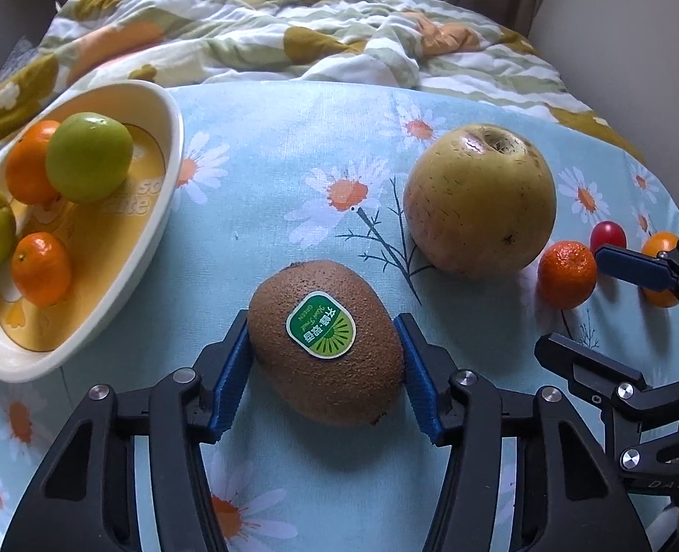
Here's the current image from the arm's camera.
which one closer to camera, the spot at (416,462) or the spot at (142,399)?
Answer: the spot at (142,399)
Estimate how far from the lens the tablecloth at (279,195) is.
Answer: 0.151 metres
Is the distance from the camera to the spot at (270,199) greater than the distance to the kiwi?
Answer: yes
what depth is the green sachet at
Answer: This photo doesn't show any green sachet.
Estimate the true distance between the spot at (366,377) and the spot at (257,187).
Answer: 0.111 metres
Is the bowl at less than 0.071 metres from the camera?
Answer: no
